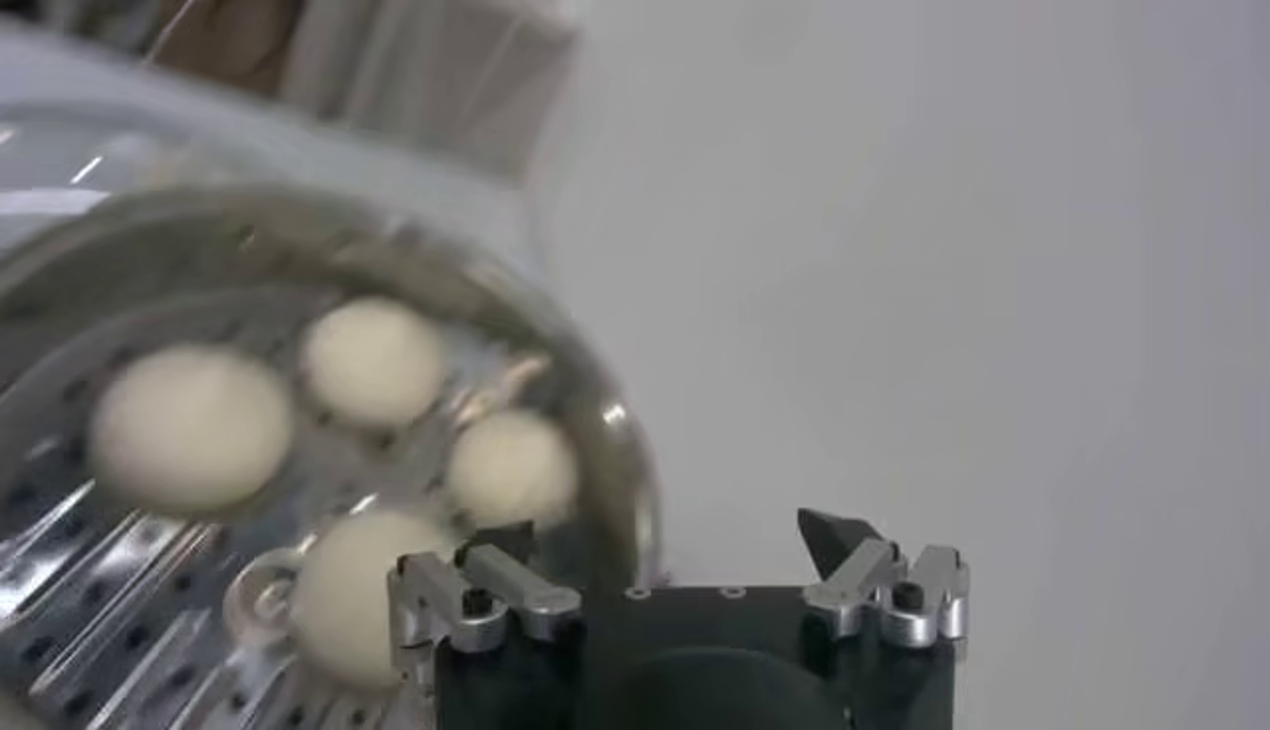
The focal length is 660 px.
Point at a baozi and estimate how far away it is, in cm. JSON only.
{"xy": [189, 429], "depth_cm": 27.4}
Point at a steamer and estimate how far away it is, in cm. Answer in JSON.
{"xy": [620, 477], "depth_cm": 37.3}
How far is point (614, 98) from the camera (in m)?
0.764
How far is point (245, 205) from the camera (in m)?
0.317
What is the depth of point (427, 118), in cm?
114.5
